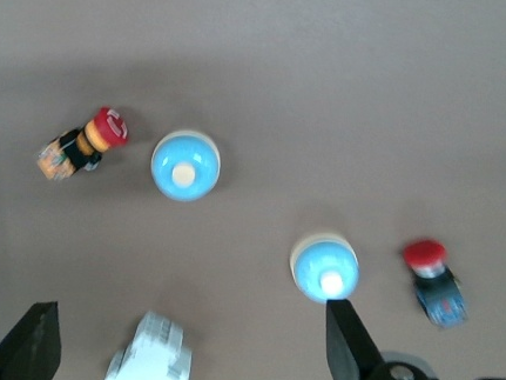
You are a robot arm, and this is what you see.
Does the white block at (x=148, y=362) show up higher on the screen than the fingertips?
No.
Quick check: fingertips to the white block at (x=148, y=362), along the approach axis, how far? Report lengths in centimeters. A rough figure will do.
I'd say 25 cm.
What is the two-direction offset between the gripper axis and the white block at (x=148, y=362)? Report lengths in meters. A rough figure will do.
You'd move 0.06 m left and 0.18 m down.
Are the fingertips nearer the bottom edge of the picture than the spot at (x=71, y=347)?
No.
